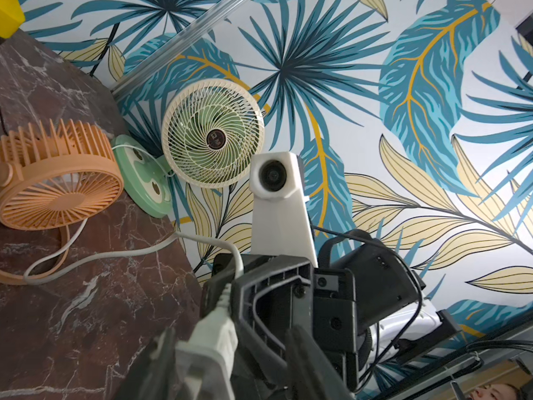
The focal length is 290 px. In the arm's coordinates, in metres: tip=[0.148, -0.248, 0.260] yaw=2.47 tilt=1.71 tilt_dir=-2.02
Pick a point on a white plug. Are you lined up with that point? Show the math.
White plug: at (211, 356)
Spot straight below the gripper: (210, 348)
Gap right in the picture ≈ 0.001 m
Gap up in the picture ≈ -0.002 m
Picture right, in the arm's axes = (cos(yaw), sin(yaw)) = (cos(2.47), sin(2.47)) = (-0.783, 0.622)
Picture up, in the arm's axes = (-sin(yaw), cos(yaw)) = (-0.622, -0.783)
Move = gap right * picture right + gap up * picture up = 0.001 * (-0.783, 0.622) + (-0.002) * (-0.622, -0.783) = (0.000, 0.002) m
Goal = tip + move = (0.148, -0.248) + (0.000, 0.002) = (0.148, -0.246) m
Distance to move = sqrt(0.000^2 + 0.002^2) = 0.002 m
Lined up (within 0.02 m)? 0.002 < 0.02, so yes
